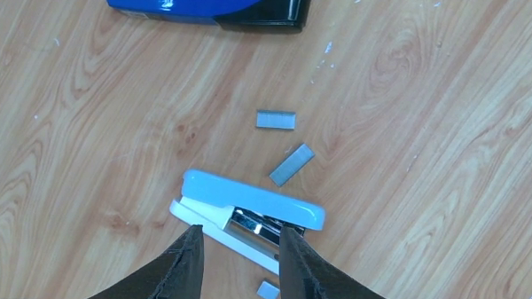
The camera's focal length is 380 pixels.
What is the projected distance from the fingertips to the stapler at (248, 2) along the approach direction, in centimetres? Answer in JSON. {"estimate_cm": 18.3}
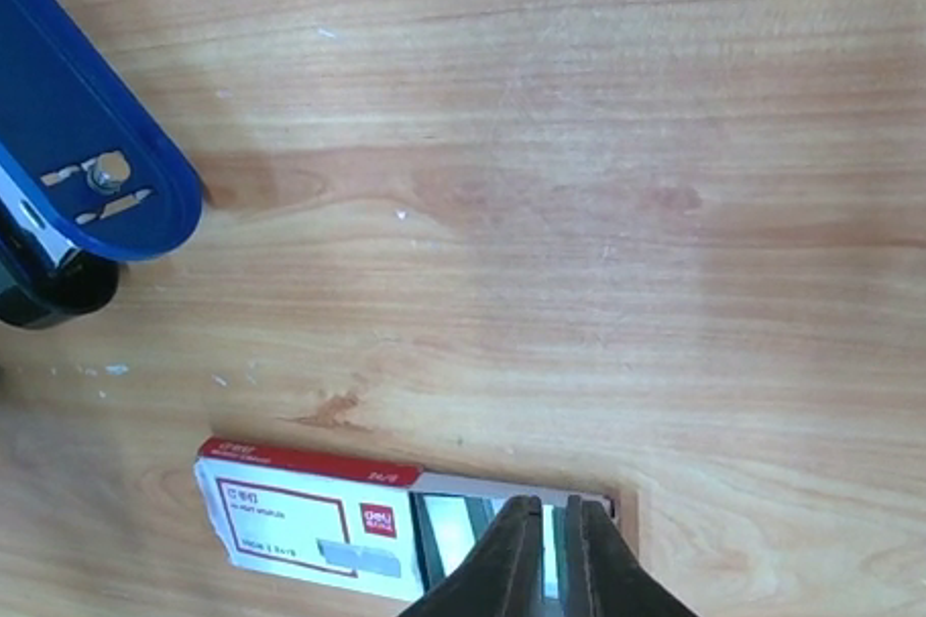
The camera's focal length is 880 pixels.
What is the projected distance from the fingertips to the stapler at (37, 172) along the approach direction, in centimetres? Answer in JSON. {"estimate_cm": 7.5}
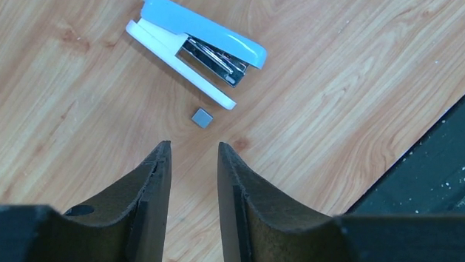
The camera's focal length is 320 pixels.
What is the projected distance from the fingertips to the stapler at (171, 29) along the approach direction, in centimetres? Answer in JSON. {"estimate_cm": 11.7}
